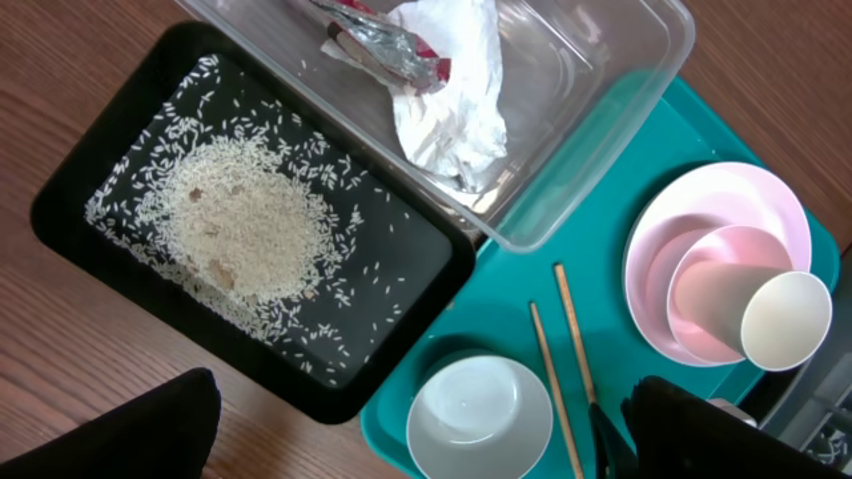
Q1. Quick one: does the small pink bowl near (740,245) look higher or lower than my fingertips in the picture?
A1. Higher

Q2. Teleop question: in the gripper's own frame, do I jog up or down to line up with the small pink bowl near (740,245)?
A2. Down

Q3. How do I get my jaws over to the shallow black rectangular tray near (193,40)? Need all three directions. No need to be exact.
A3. Left by 17 cm / up by 7 cm / forward by 28 cm

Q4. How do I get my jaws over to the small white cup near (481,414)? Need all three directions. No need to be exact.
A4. Right by 5 cm / down by 24 cm / forward by 21 cm

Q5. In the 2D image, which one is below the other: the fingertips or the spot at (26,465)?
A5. The spot at (26,465)

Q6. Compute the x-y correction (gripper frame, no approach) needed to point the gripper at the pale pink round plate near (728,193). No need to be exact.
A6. Right by 27 cm / down by 6 cm

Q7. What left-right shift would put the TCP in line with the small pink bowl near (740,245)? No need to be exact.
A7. Right by 27 cm

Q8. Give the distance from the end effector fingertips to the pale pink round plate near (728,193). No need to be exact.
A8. 41 cm

